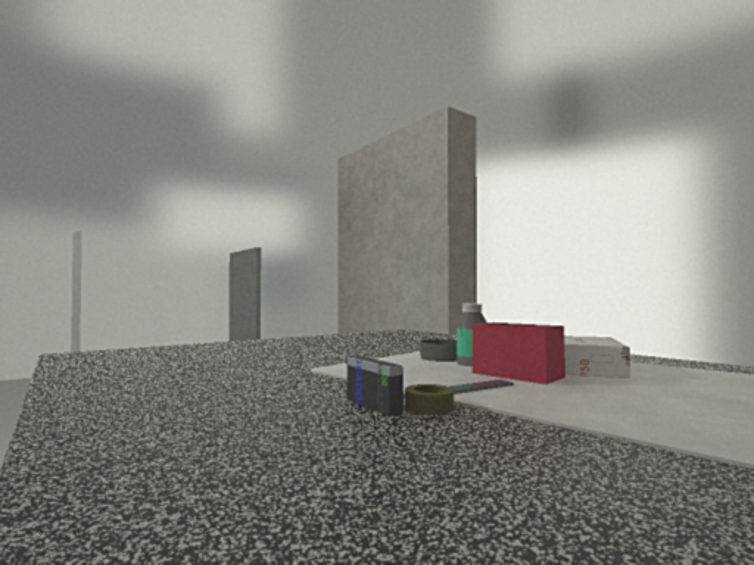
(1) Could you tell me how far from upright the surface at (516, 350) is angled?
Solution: roughly 0 degrees
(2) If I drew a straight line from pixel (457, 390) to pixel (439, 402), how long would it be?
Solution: roughly 7.7cm
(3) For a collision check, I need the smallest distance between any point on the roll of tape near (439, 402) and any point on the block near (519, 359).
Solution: roughly 15.2cm
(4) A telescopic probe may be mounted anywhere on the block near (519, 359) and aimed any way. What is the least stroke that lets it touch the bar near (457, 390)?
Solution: roughly 2.6cm
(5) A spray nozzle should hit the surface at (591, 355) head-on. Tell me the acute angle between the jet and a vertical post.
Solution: roughly 90 degrees
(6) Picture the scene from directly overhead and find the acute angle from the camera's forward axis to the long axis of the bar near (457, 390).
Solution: roughly 61 degrees
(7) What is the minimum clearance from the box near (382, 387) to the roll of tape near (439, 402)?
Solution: roughly 1.1cm
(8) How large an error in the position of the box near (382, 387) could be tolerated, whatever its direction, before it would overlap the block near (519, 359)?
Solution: roughly 19.8cm
